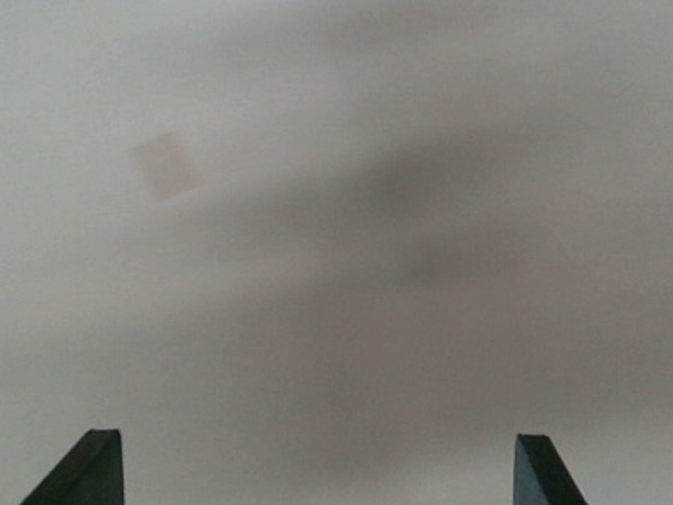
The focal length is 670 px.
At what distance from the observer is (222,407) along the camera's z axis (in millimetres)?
385

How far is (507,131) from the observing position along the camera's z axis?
12.10 inches

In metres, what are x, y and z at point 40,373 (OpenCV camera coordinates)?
(-0.165, 0.067, 0.383)

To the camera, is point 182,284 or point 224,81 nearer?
point 224,81

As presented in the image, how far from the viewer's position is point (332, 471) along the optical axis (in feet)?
1.310

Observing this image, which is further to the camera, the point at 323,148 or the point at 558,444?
the point at 558,444

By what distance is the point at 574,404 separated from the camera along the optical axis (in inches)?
14.54

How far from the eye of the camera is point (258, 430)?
0.390 meters

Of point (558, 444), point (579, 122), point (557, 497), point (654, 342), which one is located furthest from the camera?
point (558, 444)

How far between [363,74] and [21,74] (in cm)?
16.1

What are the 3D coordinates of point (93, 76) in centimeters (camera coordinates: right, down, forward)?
(-11.4, -8.3, 31.0)

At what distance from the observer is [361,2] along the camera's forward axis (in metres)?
0.287

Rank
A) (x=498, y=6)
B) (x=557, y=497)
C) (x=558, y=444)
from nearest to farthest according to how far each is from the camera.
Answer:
(x=557, y=497), (x=498, y=6), (x=558, y=444)

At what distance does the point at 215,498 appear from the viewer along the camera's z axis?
0.413m

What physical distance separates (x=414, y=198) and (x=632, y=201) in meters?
0.106

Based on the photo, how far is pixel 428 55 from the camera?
0.967 ft

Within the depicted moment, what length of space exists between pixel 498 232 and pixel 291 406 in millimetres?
152

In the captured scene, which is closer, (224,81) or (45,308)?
(224,81)

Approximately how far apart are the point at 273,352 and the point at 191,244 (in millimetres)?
75

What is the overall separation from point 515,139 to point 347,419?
0.182m

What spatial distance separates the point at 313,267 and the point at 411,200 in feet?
0.202

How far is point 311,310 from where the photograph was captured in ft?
1.164

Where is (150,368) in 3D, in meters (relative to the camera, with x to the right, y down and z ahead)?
(-0.102, 0.063, 0.377)
